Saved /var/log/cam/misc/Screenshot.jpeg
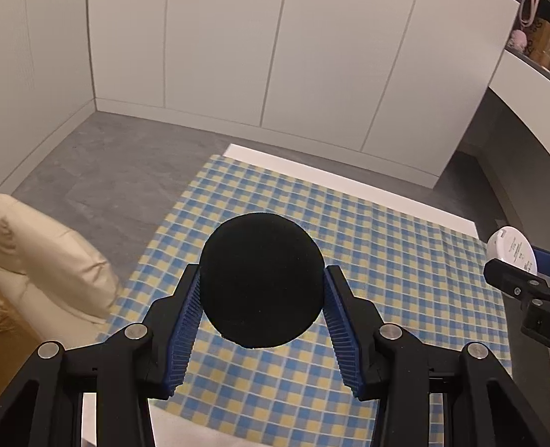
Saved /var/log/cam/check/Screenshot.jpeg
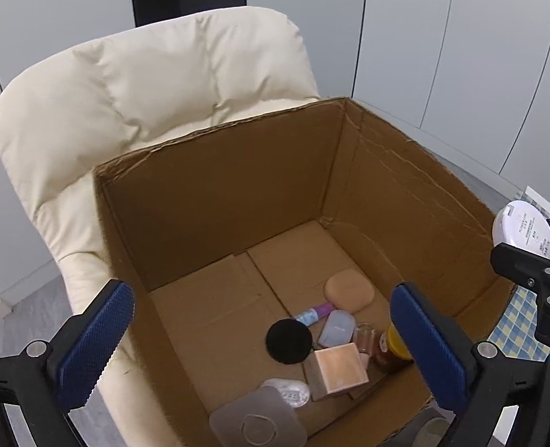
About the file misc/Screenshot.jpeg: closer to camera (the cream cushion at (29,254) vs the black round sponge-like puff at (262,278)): The black round sponge-like puff
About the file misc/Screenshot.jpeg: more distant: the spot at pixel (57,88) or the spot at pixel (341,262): The spot at pixel (57,88)
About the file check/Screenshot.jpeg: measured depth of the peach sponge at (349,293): 39.4 cm
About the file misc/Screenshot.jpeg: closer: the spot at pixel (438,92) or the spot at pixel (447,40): The spot at pixel (447,40)
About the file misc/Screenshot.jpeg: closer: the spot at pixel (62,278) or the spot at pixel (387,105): The spot at pixel (62,278)
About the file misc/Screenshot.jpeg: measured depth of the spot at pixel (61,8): 78.8 cm
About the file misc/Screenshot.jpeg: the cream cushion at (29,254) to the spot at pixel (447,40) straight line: 135.3 cm
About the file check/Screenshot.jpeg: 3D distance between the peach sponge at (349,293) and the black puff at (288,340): 10.6 cm
